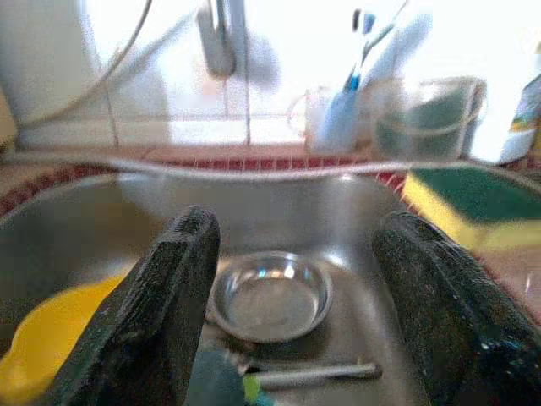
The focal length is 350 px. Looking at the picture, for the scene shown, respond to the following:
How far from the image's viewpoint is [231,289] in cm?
42.2

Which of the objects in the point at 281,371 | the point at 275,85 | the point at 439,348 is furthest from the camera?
the point at 275,85

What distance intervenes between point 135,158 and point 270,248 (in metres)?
0.207

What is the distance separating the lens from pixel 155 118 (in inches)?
18.29

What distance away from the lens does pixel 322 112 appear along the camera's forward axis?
1.316ft

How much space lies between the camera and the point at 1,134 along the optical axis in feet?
1.342

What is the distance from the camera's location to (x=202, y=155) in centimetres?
44.0

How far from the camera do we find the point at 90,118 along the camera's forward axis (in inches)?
18.25

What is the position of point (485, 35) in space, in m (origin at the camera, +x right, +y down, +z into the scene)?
(0.227, -0.177, 0.362)

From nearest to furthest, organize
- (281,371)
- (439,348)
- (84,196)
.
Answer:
(439,348), (281,371), (84,196)

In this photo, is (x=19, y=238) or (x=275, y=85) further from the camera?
(x=275, y=85)

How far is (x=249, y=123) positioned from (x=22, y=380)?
0.358 metres

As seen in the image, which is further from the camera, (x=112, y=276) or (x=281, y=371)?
(x=112, y=276)

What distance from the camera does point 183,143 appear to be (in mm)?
479

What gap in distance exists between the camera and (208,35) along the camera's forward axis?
356 mm

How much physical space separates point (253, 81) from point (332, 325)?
1.027ft

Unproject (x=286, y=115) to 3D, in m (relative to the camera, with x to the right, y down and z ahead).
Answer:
(0.018, -0.117, 0.462)

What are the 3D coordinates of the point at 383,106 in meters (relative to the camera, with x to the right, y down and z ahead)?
(0.117, -0.101, 0.362)

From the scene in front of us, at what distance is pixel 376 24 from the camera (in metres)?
0.344

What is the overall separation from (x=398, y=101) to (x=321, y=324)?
0.252 m

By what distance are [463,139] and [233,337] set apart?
331 mm

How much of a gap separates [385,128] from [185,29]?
0.268 metres

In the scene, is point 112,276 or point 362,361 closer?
point 362,361
